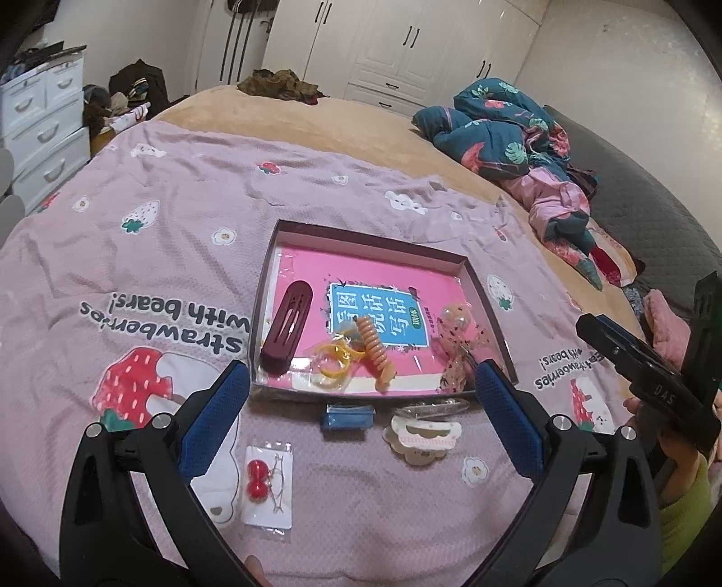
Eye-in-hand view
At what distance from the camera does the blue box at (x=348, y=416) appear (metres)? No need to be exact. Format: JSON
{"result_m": 0.22}
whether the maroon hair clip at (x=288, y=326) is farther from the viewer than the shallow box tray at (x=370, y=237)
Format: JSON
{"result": false}
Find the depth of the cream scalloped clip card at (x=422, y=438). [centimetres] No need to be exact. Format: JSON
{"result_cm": 23}
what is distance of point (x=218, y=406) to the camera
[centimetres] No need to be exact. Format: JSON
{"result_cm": 8}
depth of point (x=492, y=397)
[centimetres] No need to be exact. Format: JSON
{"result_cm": 9}
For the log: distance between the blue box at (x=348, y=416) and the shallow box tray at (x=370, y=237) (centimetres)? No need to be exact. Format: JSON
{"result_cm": 25}
